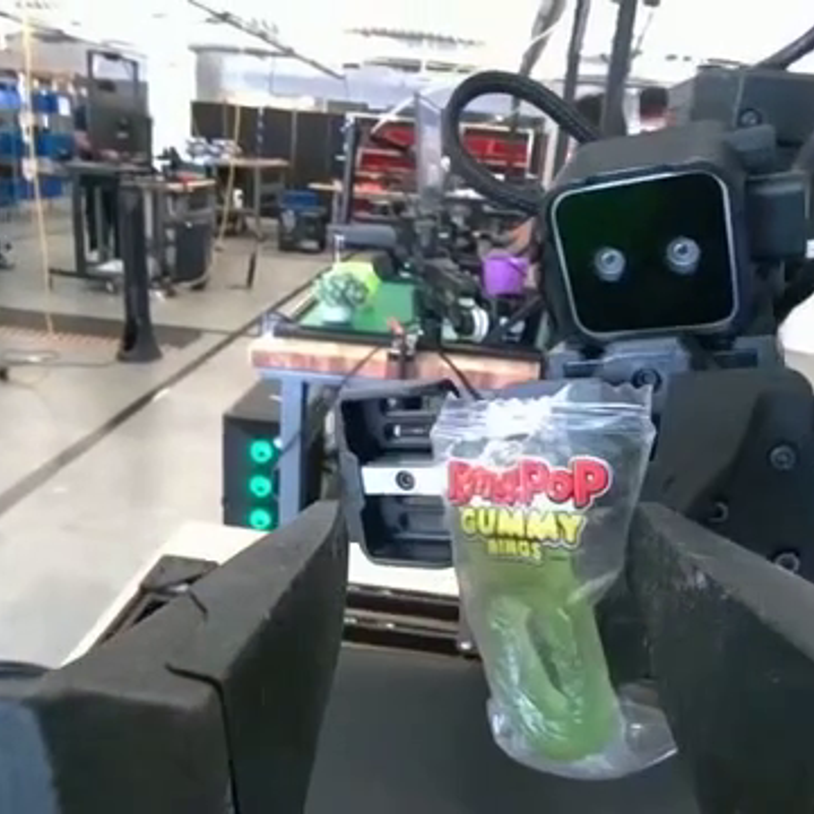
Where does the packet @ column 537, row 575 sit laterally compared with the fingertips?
right 0.6 cm
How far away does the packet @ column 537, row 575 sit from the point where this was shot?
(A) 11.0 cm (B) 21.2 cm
A
